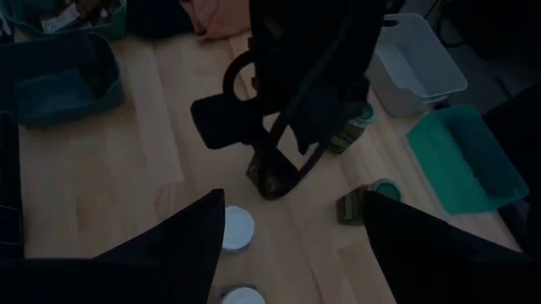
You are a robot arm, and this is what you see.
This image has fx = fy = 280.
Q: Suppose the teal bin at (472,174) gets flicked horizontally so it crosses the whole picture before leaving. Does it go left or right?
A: Left
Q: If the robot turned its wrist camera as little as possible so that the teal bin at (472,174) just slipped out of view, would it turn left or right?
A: Left
